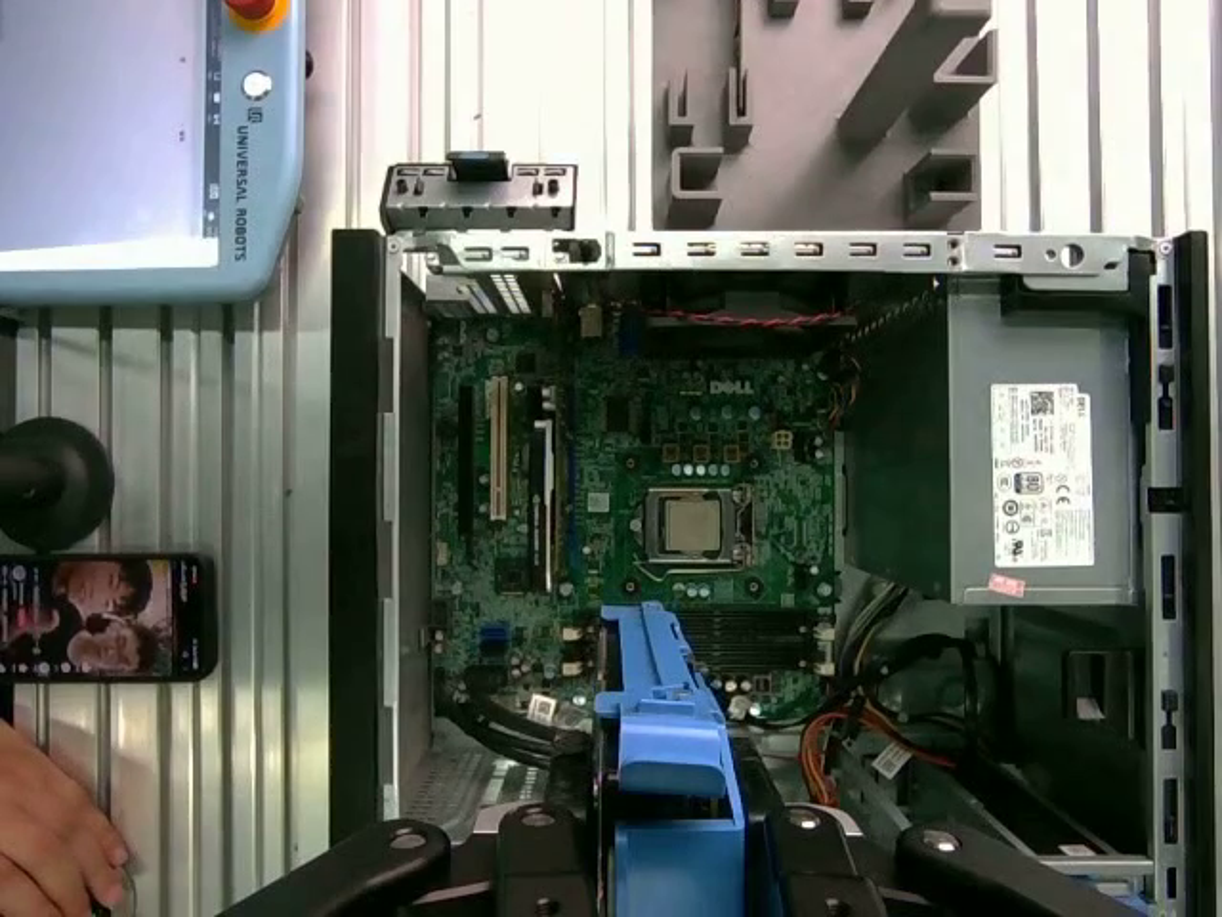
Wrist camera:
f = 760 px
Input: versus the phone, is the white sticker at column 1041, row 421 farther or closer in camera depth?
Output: closer
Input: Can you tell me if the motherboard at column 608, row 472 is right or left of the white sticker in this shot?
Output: left
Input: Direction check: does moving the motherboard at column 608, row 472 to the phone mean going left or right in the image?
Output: left
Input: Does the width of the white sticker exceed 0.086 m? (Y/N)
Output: N
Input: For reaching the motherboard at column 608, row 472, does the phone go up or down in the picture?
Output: up
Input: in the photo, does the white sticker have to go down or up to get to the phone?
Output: down
